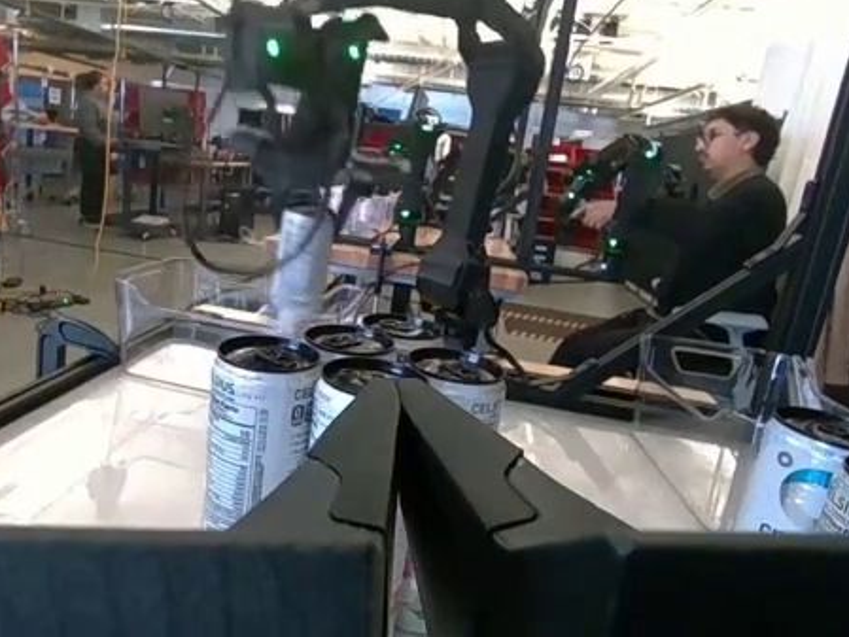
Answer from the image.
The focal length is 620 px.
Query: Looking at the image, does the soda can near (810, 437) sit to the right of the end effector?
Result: yep
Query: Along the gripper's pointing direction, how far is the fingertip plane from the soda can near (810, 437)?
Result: about 0.166 meters
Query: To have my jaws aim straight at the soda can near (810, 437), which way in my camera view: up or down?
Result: down
